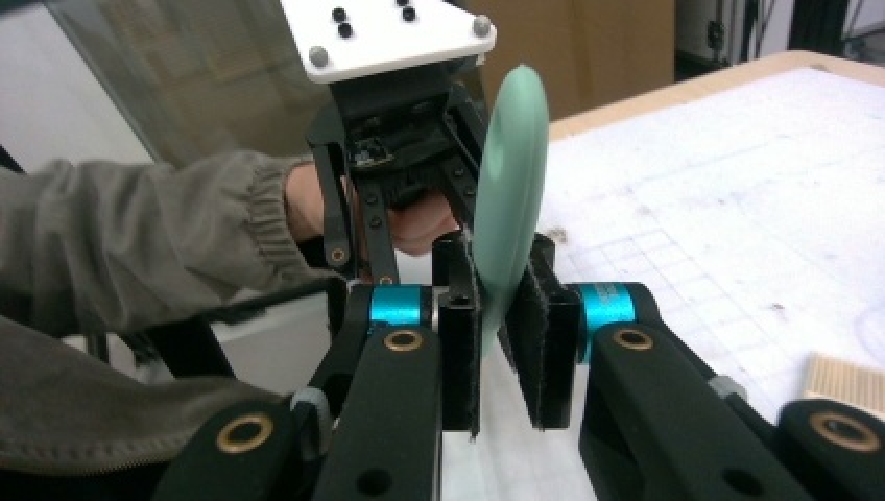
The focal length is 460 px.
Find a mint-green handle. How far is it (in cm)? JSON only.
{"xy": [514, 155], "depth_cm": 7.7}
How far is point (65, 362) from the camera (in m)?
0.31
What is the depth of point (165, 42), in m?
1.96
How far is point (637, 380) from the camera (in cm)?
6.0
